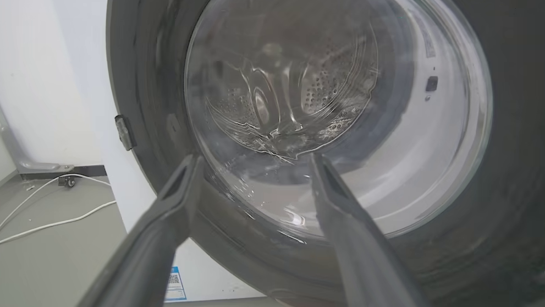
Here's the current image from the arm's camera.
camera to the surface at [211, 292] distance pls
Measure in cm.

Roughly 58.5 cm.

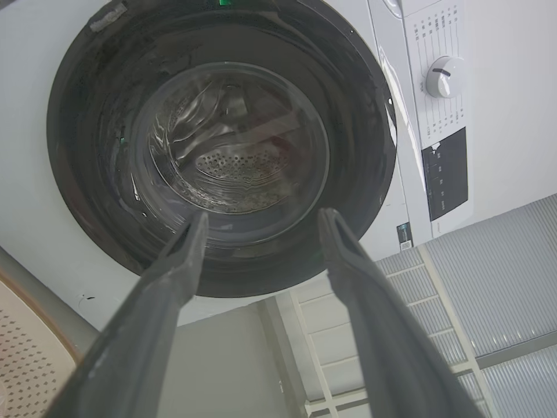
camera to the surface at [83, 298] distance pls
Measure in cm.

Roughly 57.7 cm.

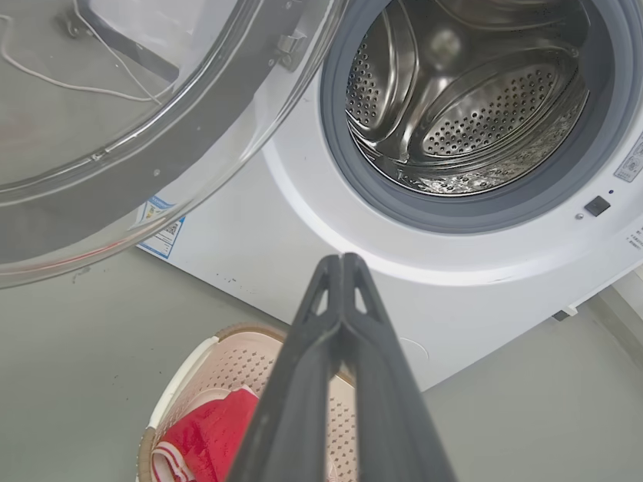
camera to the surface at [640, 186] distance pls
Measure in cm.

Roughly 42.0 cm.

